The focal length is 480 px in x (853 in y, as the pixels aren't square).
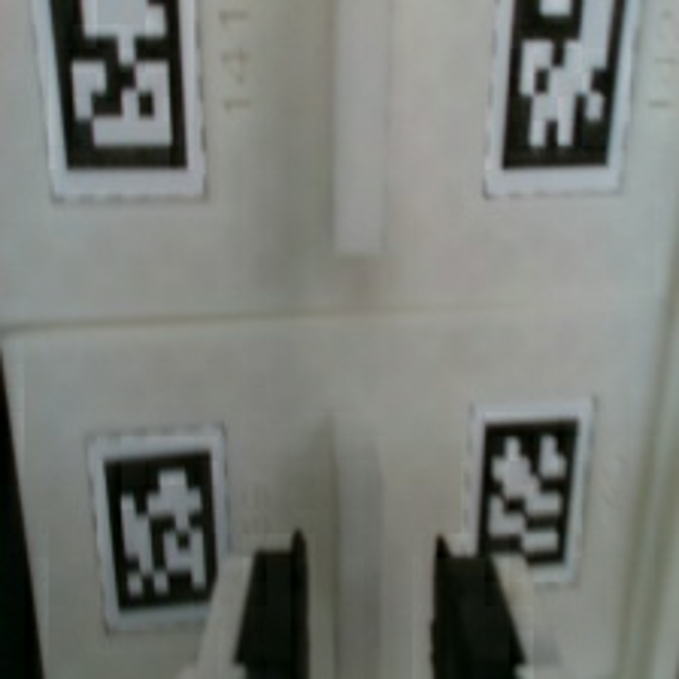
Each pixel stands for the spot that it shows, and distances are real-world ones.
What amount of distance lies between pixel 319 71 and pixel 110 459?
0.056 m

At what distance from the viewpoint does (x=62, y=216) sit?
81 mm

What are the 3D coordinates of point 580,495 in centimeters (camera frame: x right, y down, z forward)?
(4.9, 1.9, 10.0)

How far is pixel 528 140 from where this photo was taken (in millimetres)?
85

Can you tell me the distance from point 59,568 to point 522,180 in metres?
0.097

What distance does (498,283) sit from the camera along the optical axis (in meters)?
0.089

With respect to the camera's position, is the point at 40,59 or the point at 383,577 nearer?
the point at 40,59

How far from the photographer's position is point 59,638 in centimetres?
9.6

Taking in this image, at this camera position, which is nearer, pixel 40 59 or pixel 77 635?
pixel 40 59

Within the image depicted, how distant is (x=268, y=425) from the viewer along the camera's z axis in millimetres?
91

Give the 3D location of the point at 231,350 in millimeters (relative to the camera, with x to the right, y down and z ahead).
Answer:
(-21, 2, 87)

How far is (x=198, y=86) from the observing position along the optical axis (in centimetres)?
7.8

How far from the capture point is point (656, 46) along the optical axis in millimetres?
83

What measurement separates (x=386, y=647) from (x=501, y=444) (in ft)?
0.115

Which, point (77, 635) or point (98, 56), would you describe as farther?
point (77, 635)

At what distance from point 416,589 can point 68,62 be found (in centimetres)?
8.4

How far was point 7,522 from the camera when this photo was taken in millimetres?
90

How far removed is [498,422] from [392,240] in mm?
31

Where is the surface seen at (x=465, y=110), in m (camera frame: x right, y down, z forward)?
(0.021, -0.022, 0.083)

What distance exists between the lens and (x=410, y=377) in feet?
0.300
